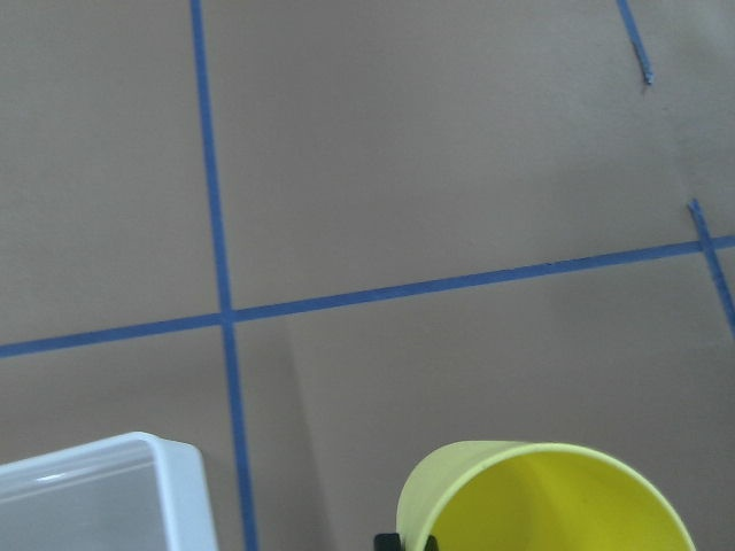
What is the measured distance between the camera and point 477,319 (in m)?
0.428

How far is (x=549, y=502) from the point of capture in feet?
0.717

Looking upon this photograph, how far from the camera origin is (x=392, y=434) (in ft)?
1.328

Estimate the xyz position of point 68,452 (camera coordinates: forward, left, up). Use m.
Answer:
(0.304, 0.171, -0.100)

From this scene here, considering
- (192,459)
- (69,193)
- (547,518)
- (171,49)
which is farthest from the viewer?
(171,49)

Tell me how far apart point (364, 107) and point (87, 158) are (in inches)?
9.63

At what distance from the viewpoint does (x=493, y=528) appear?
23.0 cm

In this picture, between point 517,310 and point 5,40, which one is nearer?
point 517,310

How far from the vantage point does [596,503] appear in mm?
203

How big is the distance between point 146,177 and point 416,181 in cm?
23.1

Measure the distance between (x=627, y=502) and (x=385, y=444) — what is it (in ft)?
0.753

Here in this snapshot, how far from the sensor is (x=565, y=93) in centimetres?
48.2

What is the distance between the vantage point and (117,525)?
0.386 meters

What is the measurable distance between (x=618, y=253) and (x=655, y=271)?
0.033 meters

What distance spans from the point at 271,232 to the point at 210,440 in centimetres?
17.1

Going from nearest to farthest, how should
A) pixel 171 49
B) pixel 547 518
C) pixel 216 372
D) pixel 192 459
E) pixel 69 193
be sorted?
pixel 547 518 → pixel 192 459 → pixel 216 372 → pixel 69 193 → pixel 171 49

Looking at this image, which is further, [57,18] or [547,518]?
[57,18]

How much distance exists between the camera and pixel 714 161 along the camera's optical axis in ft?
1.528

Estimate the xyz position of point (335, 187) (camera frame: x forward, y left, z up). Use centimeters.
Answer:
(45.7, 2.8, 7.8)

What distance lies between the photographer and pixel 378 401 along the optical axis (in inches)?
16.18

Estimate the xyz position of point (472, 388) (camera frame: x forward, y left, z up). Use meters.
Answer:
(0.414, -0.081, -0.085)

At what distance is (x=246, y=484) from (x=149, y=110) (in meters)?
0.329
